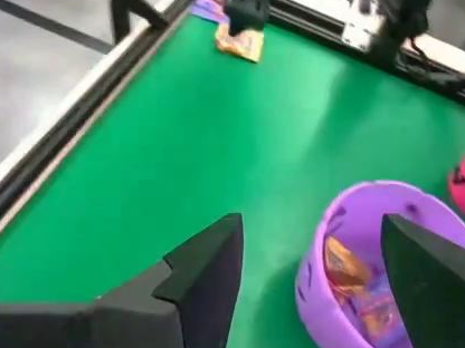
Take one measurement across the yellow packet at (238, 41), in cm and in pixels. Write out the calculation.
True size ≈ 8.4 cm
Endpoints: (214, 36), (262, 47)
Size in the image = √((262 − 214)² + (47 − 36)²) = 49 px
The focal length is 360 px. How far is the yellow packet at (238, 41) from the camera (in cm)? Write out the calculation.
Distance = focal length × true size / size in the image = 360 × 8.4 / 49 = 61.7 cm
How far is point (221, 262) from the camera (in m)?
0.08
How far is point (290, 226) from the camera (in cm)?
46.9
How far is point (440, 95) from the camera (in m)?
0.69
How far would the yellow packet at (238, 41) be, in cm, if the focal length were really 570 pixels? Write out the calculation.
Distance = focal length × true size / size in the image = 570 × 8.4 / 49 = 97.7 cm
